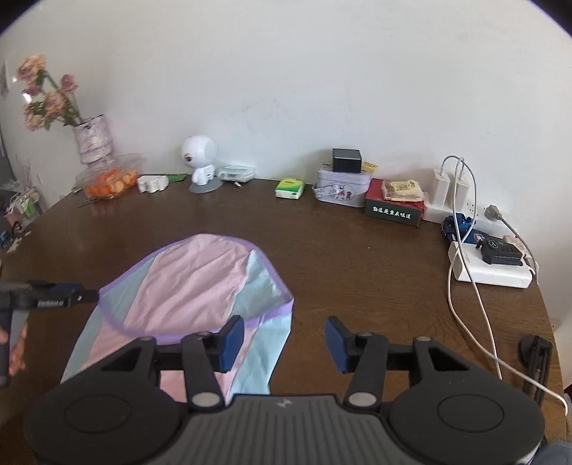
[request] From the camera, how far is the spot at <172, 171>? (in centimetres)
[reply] About 73 centimetres from the camera.
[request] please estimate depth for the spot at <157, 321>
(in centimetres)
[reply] The spot at <157, 321> sits about 31 centimetres away.
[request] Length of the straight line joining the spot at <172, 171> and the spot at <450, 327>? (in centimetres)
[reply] roughly 79 centimetres
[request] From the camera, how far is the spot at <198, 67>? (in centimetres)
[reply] 49 centimetres or so.
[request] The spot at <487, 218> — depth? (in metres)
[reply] Around 0.41 metres.
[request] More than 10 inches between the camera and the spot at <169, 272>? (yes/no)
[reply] Yes
